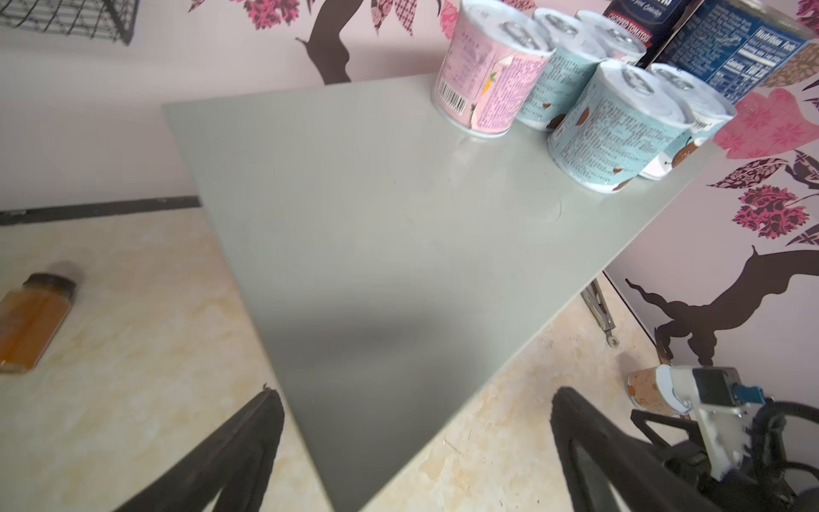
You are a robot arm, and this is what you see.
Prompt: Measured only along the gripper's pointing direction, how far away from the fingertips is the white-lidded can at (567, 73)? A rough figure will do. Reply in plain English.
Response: 20 cm more.

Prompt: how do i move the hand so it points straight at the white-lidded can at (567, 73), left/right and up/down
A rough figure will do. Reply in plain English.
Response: 12 cm to the right and 10 cm up in the gripper frame.

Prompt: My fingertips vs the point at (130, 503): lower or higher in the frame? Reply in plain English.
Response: In the frame, the fingertips appear higher than the point at (130, 503).

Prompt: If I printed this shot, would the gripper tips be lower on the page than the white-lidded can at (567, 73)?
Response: Yes.

